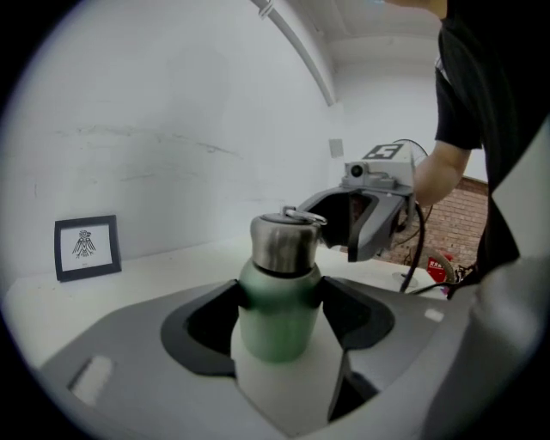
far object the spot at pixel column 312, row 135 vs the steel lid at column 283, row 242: the spot at pixel column 312, row 135
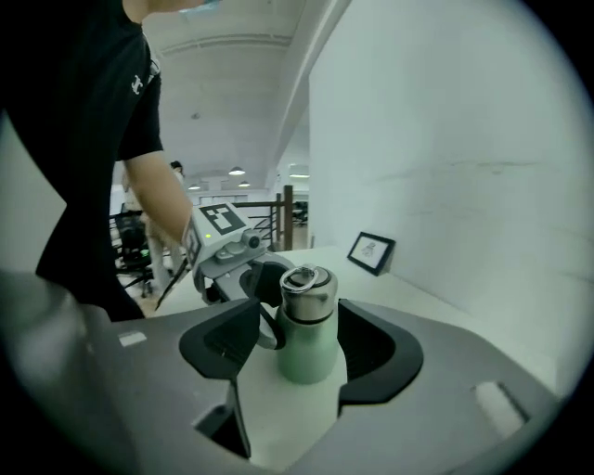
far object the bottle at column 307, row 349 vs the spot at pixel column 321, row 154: the spot at pixel column 321, row 154
